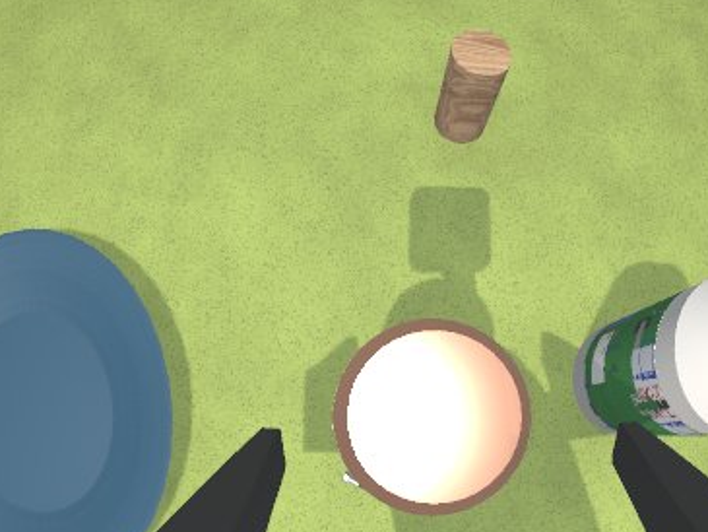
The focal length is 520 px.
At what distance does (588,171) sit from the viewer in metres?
0.293

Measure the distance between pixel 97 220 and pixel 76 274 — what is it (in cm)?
4.1

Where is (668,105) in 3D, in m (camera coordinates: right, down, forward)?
(0.223, -0.117, 0.309)

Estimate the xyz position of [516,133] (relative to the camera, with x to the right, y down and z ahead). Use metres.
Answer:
(0.100, -0.083, 0.301)

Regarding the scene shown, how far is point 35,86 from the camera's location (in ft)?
1.054

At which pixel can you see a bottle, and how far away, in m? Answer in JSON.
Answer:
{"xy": [707, 358], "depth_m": 0.148}

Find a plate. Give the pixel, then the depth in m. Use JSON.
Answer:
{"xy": [37, 412], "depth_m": 0.251}

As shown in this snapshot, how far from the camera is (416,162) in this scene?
295 millimetres

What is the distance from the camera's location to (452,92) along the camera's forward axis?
25.8 centimetres

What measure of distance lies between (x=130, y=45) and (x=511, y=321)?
31.7 centimetres

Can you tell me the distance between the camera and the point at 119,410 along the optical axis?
250 millimetres

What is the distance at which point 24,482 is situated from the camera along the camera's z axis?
0.239 meters

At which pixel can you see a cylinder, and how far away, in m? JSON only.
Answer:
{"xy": [472, 84], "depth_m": 0.243}

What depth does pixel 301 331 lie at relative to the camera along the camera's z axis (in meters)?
0.268

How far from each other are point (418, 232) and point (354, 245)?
0.119ft

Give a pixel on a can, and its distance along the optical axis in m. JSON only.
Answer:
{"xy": [431, 416], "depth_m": 0.125}

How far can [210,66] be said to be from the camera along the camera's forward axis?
319 millimetres
